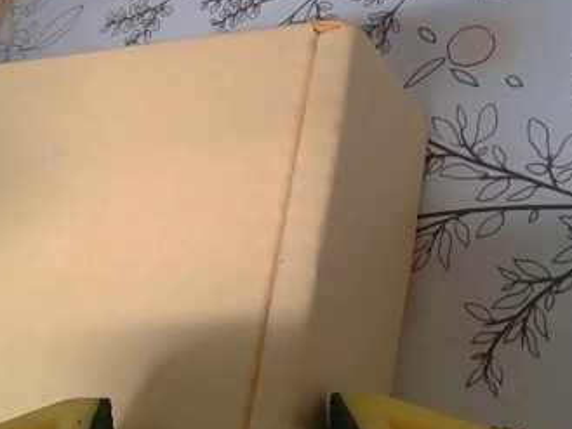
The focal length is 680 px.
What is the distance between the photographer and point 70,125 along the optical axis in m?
0.12

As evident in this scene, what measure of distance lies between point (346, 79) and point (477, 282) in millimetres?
46

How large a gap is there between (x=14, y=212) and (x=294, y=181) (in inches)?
2.21

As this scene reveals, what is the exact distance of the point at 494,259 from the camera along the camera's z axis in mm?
122

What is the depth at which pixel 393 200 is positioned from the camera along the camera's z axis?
0.385 feet

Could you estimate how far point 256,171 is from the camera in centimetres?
9.9

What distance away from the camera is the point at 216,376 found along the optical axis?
0.09 metres

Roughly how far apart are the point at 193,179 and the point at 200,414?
34 millimetres

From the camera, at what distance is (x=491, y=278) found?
121mm

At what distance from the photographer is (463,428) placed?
81 mm

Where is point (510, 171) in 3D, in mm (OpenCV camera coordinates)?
(40, -8, 125)

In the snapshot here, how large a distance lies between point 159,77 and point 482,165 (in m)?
0.06

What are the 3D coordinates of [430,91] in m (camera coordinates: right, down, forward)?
(0.028, -0.024, 0.136)

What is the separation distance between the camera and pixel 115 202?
0.11m

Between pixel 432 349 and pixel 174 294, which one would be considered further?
pixel 432 349

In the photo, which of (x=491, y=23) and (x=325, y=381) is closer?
(x=325, y=381)

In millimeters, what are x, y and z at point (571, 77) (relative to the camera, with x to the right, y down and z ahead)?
(50, -25, 124)

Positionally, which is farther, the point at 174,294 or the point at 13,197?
the point at 13,197

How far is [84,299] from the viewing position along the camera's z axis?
0.352 ft

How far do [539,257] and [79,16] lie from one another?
0.14m
